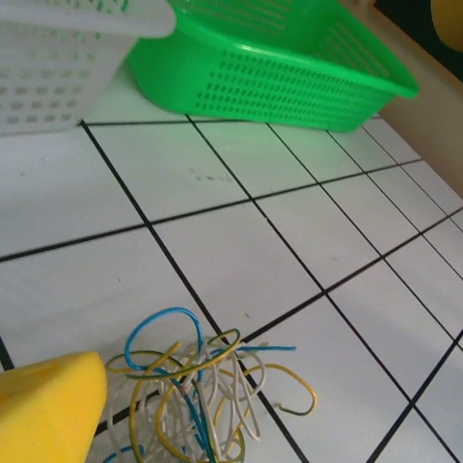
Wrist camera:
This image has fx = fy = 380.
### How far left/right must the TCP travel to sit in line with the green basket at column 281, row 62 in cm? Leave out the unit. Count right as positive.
-0.3

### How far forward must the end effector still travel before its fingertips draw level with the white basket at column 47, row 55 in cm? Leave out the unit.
14.6

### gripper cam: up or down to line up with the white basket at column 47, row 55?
up

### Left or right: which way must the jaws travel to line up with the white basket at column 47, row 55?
left

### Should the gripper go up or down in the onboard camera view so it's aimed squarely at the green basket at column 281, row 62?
up

